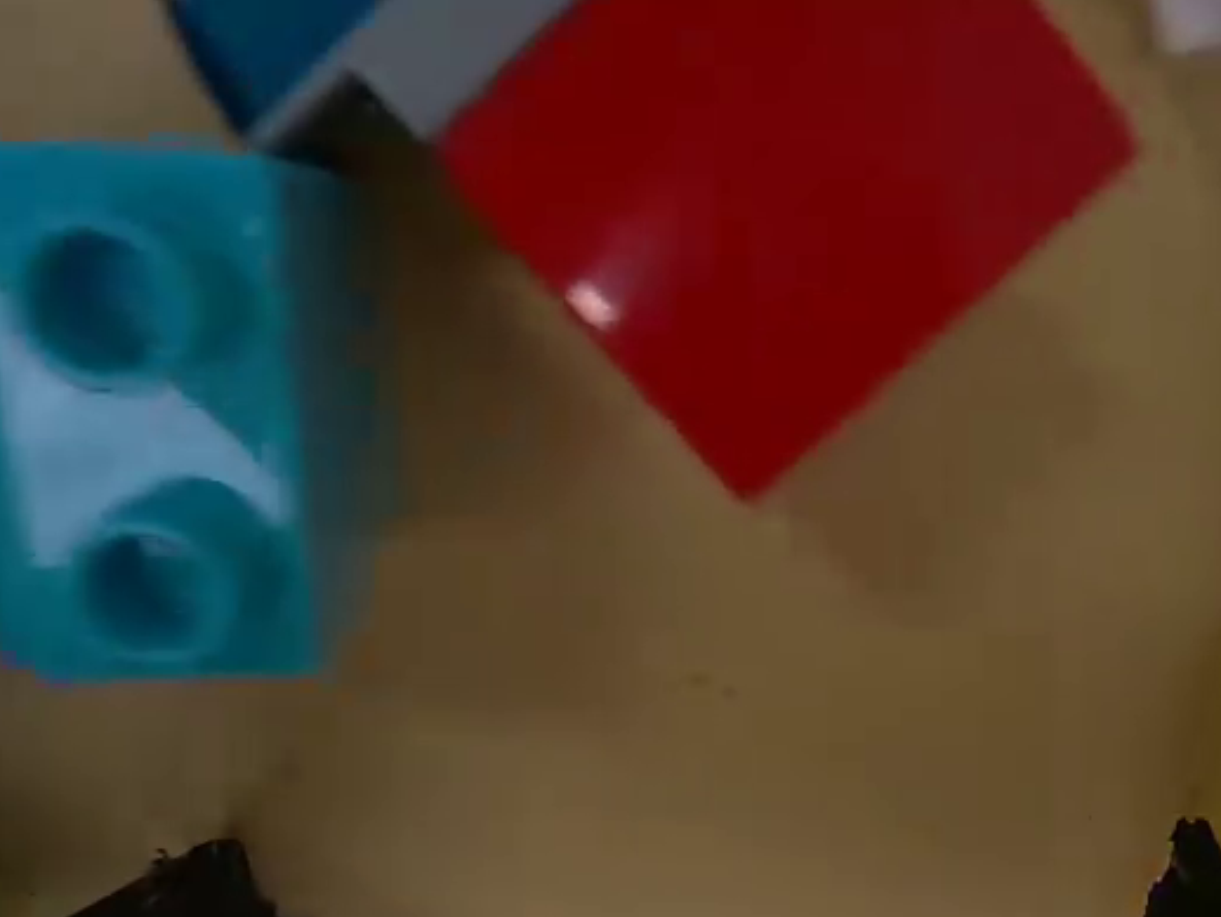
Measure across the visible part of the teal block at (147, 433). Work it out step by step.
Actual size ≈ 3.3 cm
Opposite edges: (147, 149), (147, 677)
Size in pixels = 677 - 149 = 528 px
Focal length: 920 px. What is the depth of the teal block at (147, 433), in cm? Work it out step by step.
Distance = focal length × actual size / size in pixels = 920 × 3.3 / 528 = 5.8 cm
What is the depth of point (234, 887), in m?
0.09
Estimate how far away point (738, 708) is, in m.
0.10
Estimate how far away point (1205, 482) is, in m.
0.10
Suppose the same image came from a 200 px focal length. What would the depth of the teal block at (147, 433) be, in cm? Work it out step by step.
Distance = focal length × actual size / size in pixels = 200 × 3.3 / 528 = 1.2 cm
